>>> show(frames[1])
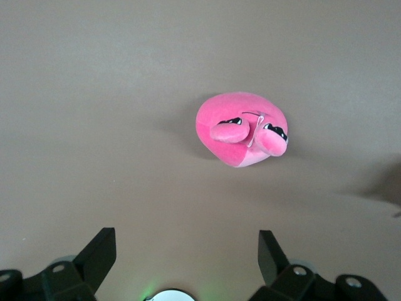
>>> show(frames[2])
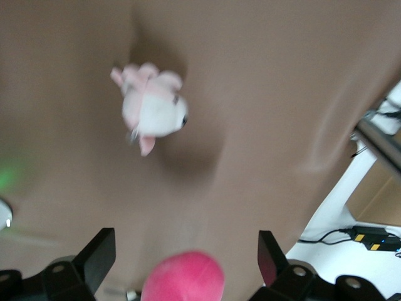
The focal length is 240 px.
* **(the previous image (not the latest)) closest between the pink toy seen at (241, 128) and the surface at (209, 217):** The pink toy seen at (241, 128)
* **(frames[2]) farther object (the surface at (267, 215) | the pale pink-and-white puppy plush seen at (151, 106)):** The surface at (267, 215)
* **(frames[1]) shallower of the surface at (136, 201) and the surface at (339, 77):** The surface at (339, 77)
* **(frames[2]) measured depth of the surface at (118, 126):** 598 millimetres
